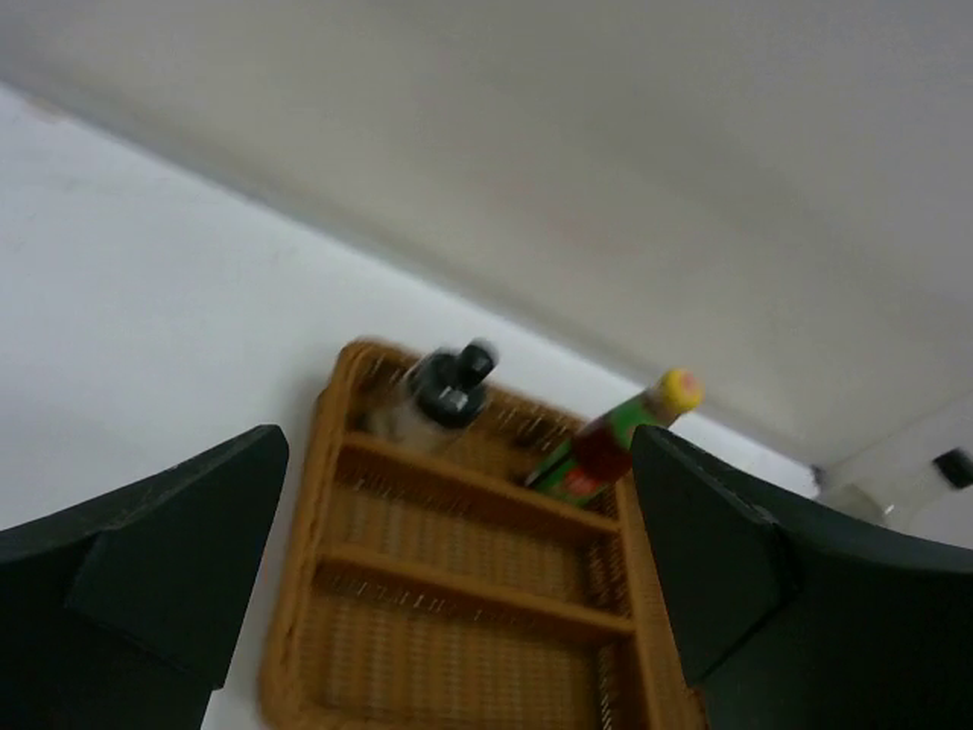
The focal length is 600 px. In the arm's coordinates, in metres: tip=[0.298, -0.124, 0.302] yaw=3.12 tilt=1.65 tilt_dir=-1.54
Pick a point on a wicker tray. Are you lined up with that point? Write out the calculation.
Wicker tray: at (450, 599)
Where the gripper would land, going straight down: (194, 714)
Error right in the picture ~ 0.135 m
Error up in the picture ~ 0.082 m
Picture right, in the arm's axes = (cos(yaw), sin(yaw)) = (cos(3.12), sin(3.12)) = (-1.000, 0.022)
Picture up, in the arm's axes = (-sin(yaw), cos(yaw)) = (-0.022, -1.000)
Move = error right * picture right + error up * picture up = 0.135 * (-1.000, 0.022) + 0.082 * (-0.022, -1.000) = (-0.137, -0.079) m
New position = tip + move = (0.298, -0.124) + (-0.137, -0.079) = (0.161, -0.203) m
Distance to move = sqrt((-0.137)**2 + (-0.079)**2) = 0.158 m
Lined up (within 0.02 m)? 0.158 >= 0.02, so no
